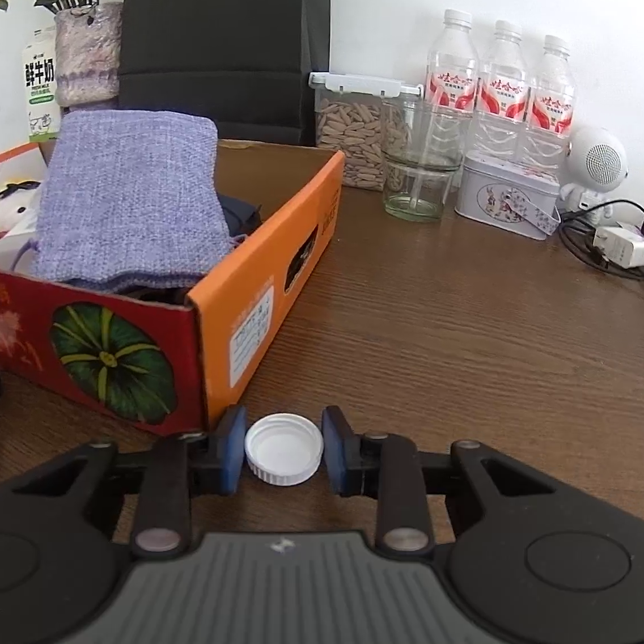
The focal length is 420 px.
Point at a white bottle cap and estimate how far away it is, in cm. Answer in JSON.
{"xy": [283, 449], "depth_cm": 14.7}
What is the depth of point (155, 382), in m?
0.144
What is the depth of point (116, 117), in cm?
21.9
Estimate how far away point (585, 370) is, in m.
0.209
